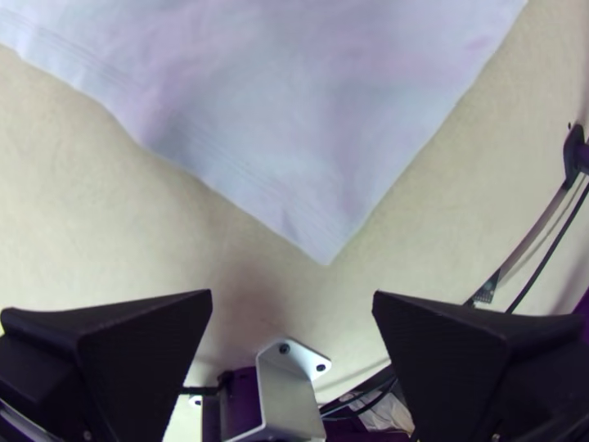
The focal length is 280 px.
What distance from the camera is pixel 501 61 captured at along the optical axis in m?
0.117

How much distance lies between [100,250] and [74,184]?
0.038 m

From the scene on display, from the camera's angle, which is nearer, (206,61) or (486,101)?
(206,61)

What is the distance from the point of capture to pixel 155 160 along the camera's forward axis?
0.370 ft

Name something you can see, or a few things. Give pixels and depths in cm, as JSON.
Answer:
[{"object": "hem", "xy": [245, 183], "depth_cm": 12.6}]

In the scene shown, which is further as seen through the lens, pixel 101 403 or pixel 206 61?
pixel 206 61

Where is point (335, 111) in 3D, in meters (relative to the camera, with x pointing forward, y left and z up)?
(0.119, -0.018, 0.049)

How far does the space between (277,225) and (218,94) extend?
6.7 cm

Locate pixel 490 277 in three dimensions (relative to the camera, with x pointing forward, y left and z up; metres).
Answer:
(0.196, -0.167, -0.048)

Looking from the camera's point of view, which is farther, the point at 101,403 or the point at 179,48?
the point at 179,48

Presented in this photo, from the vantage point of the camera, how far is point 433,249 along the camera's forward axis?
165mm

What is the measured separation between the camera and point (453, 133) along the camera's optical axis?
0.438 ft

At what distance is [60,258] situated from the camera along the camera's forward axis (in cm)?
12.1

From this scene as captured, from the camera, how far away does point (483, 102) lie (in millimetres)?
128

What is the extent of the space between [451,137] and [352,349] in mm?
161

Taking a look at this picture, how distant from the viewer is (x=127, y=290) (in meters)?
0.138

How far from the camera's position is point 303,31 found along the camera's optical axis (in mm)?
101
